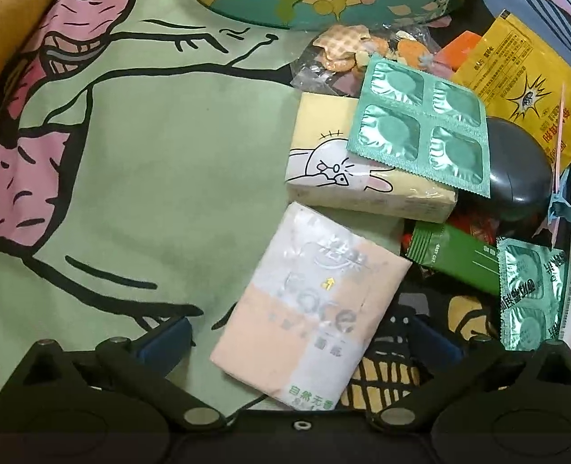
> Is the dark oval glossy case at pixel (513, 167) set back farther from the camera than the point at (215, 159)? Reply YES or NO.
NO
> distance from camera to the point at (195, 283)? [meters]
approx. 0.149 m
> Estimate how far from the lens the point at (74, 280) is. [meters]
approx. 0.147 m
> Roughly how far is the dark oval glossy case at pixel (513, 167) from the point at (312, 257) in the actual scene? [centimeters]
approx. 10.4 cm
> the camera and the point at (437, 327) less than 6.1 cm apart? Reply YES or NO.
NO
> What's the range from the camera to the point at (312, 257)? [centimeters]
approx. 13.6 cm
